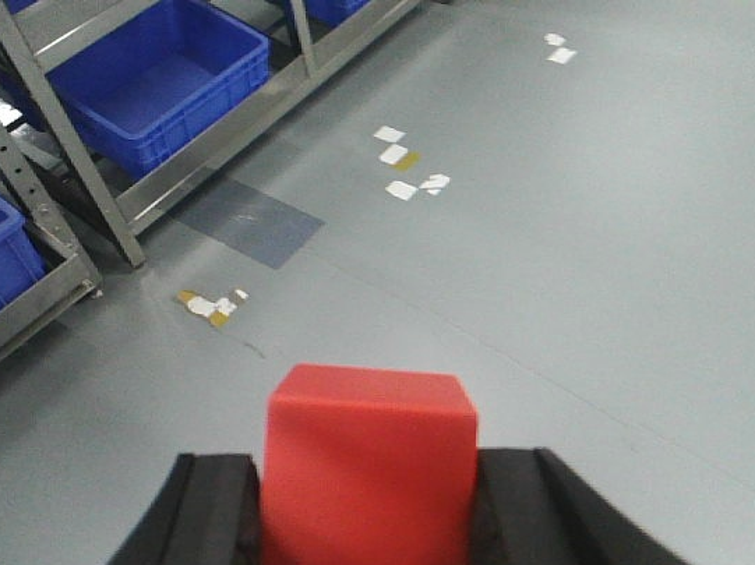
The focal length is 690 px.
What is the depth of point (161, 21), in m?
2.186
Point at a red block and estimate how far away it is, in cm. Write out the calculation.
Pixel: (370, 502)
Opposite edges: (261, 482), (474, 498)
Apparent size = sqrt((474 - 261)^2 + (498 - 482)^2) = 214 px
Real size: about 3.1 cm
Distance from the camera = focal length * real size / apparent size = 690 * 3.1 / 214 = 10.0 cm
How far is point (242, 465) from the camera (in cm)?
10.9
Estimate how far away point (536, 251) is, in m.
1.525
